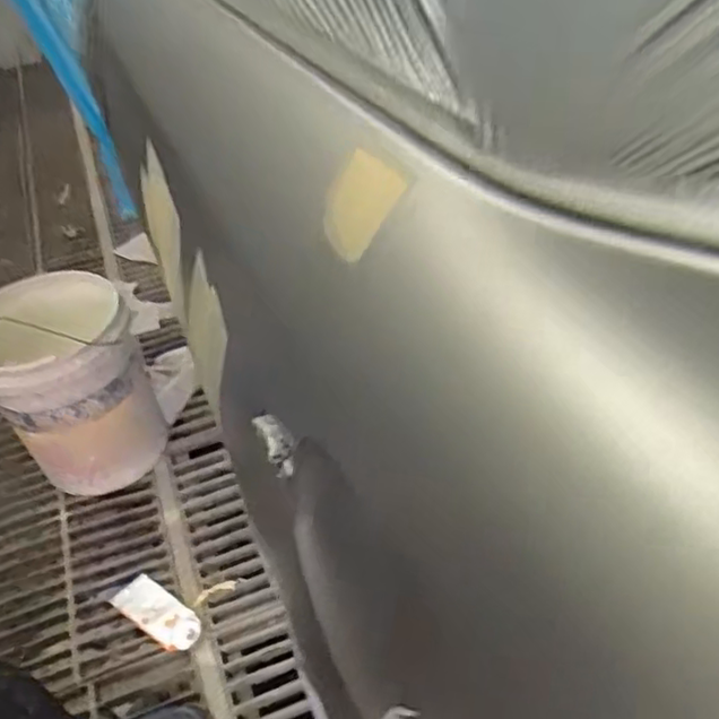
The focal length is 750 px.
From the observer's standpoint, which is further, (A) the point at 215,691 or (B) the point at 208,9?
(A) the point at 215,691

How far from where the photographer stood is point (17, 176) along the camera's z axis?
101.01 inches

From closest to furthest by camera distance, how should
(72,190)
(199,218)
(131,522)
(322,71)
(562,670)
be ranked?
1. (562,670)
2. (322,71)
3. (199,218)
4. (131,522)
5. (72,190)

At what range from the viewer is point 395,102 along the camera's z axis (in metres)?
0.295

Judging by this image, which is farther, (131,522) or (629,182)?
(131,522)

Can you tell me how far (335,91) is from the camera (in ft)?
1.129

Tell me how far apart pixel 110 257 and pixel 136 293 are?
0.964ft

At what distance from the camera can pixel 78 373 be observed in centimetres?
128.8

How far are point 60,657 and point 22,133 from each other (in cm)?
190.8

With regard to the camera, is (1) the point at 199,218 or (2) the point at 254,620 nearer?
(1) the point at 199,218

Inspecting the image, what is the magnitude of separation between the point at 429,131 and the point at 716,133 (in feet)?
0.411

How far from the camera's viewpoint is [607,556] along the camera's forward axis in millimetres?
226

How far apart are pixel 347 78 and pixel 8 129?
8.676ft

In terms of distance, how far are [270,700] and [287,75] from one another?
101.5 cm

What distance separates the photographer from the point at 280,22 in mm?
405

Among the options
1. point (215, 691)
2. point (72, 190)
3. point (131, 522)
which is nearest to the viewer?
point (215, 691)

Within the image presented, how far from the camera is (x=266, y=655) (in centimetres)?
121.0

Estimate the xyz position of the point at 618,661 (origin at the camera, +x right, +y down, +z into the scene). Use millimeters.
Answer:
(82, 96, 226)

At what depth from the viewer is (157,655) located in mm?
1237

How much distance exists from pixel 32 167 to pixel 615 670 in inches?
105.39

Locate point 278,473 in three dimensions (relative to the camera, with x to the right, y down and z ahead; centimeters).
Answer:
(-4.0, 5.7, 37.0)

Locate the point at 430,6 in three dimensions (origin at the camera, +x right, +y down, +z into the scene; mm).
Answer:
(25, -121, 269)

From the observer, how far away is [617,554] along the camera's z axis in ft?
0.730
